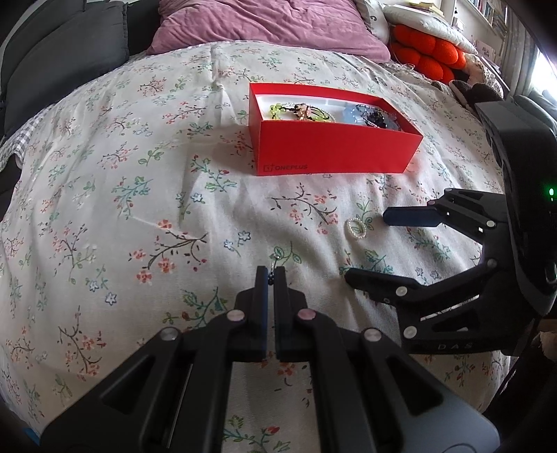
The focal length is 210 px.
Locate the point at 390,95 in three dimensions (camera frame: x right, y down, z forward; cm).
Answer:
(27.0, -27.4, 36.1)

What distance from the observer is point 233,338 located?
0.229ft

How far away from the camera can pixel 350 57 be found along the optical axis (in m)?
0.42

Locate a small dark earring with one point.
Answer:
(272, 271)

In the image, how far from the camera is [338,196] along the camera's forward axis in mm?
182

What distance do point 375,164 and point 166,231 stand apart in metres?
0.21

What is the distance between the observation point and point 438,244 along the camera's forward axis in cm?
15.9

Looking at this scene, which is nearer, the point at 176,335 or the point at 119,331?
the point at 176,335

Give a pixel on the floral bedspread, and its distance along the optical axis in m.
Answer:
[104,195], 0.163 m

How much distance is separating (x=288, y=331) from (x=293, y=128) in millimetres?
141

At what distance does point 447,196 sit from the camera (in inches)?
5.43

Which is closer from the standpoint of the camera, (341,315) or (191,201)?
(341,315)

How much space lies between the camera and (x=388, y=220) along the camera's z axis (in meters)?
0.17

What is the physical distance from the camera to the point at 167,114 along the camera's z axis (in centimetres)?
24.1

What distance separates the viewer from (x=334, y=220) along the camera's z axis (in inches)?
6.59

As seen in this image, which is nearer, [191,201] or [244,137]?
[191,201]

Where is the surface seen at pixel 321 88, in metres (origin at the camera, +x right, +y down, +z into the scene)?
(0.061, -0.153, 0.212)

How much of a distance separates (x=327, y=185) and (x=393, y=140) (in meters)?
0.09

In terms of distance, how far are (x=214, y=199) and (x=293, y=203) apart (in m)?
0.06
